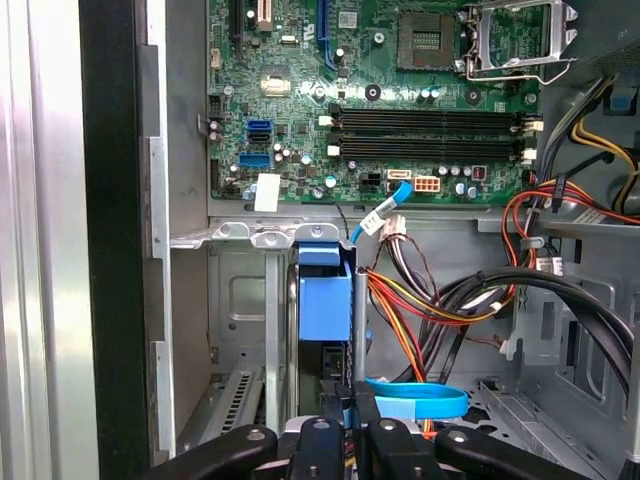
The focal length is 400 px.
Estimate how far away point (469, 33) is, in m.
0.289
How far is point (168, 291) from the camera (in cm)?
15.1
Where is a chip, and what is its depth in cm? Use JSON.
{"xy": [425, 34], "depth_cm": 28.8}
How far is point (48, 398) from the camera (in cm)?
32.6
